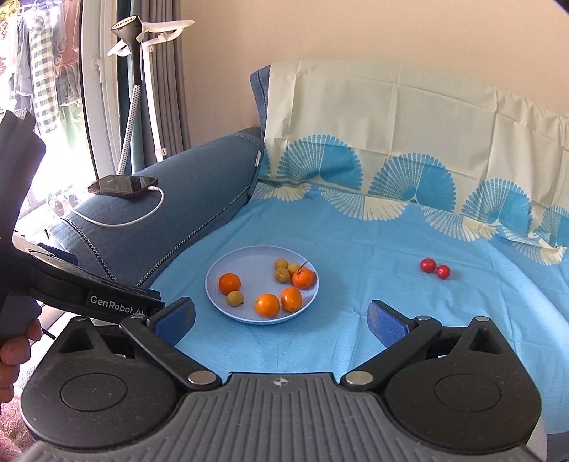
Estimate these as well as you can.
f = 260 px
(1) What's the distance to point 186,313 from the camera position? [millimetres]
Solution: Roughly 116 millimetres.
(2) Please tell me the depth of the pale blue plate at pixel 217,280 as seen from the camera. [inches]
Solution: Roughly 18.6 inches.
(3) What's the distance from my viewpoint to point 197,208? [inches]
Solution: Roughly 22.6 inches.
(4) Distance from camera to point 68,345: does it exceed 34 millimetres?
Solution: Yep.
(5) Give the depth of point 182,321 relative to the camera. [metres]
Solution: Roughly 0.111 metres.
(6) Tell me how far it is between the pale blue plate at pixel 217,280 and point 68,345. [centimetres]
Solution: Roughly 41.7 centimetres.
